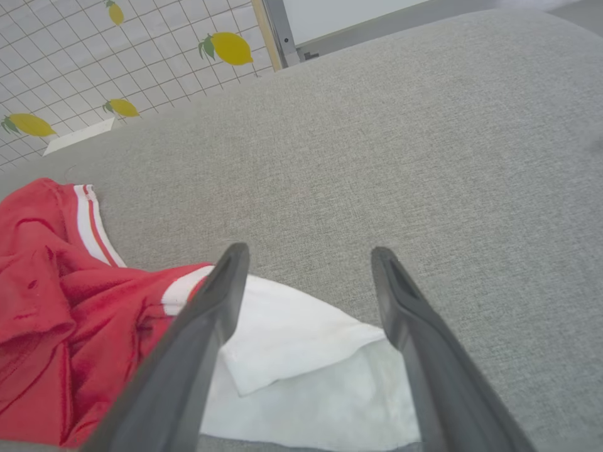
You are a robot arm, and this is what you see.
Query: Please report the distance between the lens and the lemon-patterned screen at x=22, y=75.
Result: Roughly 717 millimeters from the viewpoint.
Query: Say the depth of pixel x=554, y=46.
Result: I'd say 265 millimeters.
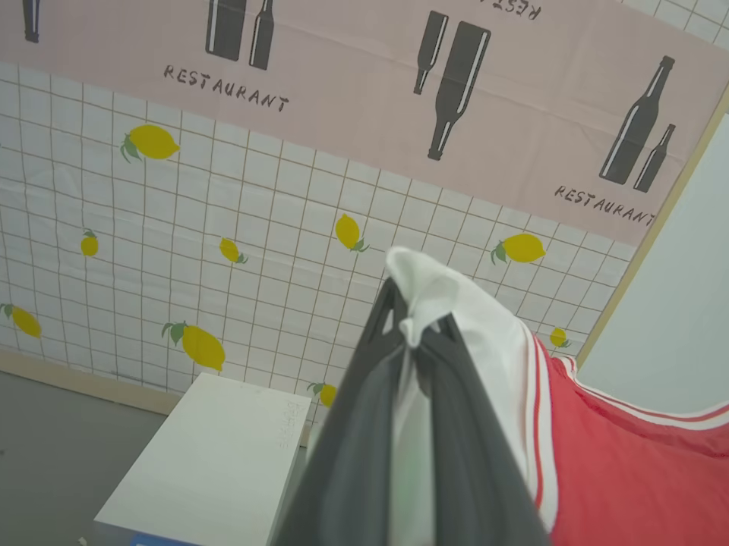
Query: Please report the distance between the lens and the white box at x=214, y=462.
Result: Roughly 596 millimeters from the viewpoint.
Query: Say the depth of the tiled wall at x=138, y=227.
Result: I'd say 621 millimeters.
